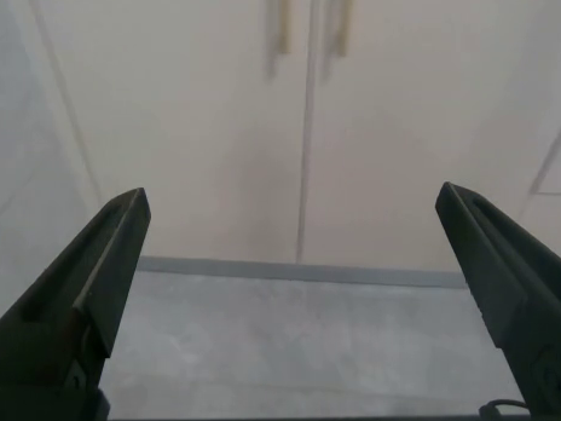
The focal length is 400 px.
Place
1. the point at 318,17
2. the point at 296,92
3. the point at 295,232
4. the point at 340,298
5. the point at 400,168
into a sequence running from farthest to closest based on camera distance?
the point at 340,298 → the point at 295,232 → the point at 400,168 → the point at 296,92 → the point at 318,17

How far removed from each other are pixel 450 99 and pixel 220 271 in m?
0.612

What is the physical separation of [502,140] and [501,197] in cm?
11.9

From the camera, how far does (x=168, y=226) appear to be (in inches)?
31.10

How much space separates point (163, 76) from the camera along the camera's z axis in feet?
1.976

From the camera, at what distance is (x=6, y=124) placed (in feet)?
1.821

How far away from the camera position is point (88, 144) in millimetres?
684

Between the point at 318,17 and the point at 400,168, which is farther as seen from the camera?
the point at 400,168

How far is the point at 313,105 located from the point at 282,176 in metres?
0.142

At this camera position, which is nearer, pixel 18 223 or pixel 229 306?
pixel 18 223

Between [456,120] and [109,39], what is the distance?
551 millimetres

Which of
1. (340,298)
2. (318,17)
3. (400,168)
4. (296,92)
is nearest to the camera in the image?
(318,17)

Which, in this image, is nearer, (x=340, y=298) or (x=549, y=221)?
(x=549, y=221)

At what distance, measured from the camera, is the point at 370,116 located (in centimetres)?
62.8

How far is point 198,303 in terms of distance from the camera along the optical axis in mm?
882

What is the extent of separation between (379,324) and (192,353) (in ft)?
1.330

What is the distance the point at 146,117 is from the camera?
0.646 m

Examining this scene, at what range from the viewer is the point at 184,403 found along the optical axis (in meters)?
0.719

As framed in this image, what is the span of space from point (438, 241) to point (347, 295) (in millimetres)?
245

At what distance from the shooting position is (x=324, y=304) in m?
0.887

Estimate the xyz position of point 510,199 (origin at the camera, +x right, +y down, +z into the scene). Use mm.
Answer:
(416, -20, 712)

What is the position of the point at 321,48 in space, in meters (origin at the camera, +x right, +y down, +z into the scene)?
(0.058, -0.234, 0.567)

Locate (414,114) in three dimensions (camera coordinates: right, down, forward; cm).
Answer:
(21.0, -15.2, 62.2)
